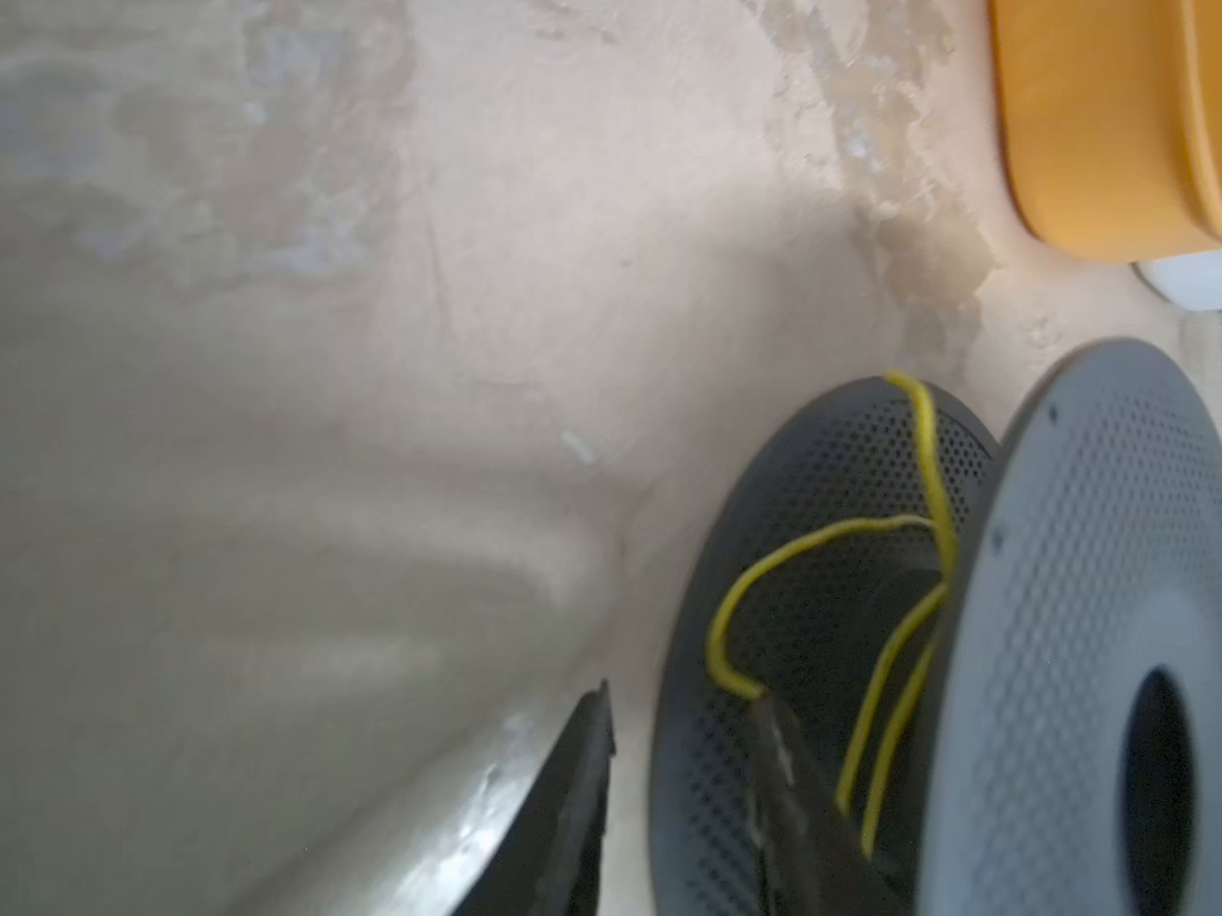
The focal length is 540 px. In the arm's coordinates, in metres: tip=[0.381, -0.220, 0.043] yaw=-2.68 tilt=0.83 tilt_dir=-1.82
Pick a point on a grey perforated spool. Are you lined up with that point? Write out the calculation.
Grey perforated spool: at (835, 468)
Where the gripper would land if lowered vertically: (601, 683)
Gap right in the picture ≈ 0.070 m
Gap up in the picture ≈ 0.044 m
Picture right, in the arm's axes = (cos(yaw), sin(yaw)) = (cos(-2.68), sin(-2.68)) = (-0.895, -0.445)
Picture up, in the arm's axes = (-sin(yaw), cos(yaw)) = (0.445, -0.895)
Move = gap right · picture right + gap up · picture up = 0.070 · (-0.895, -0.445) + 0.044 · (0.445, -0.895) = (-0.043, -0.071) m
Target = tip + move = (0.381, -0.220) + (-0.043, -0.071) = (0.338, -0.291) m
Length of the move = √((-0.043)² + (-0.071)²) = 0.083 m
Lined up (within 0.02 m)? 0.083 ≥ 0.02, so no
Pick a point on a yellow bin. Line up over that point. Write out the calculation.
Yellow bin: at (1124, 32)
Where the gripper would land if lowered vertically: (601, 683)
Gap right in the picture ≈ 0.177 m
Gap up in the picture ≈ 0.192 m
Picture right, in the arm's axes = (cos(yaw), sin(yaw)) = (cos(-2.68), sin(-2.68)) = (-0.895, -0.445)
Picture up, in the arm's axes = (-sin(yaw), cos(yaw)) = (0.445, -0.895)
Move = gap right · picture right + gap up · picture up = 0.177 · (-0.895, -0.445) + 0.192 · (0.445, -0.895) = (-0.073, -0.251) m
Target = tip + move = (0.381, -0.220) + (-0.073, -0.251) = (0.308, -0.471) m
Length of the move = √((-0.073)² + (-0.251)²) = 0.261 m
Already lined up (within 0.02 m)? 0.261 ≥ 0.02, so no
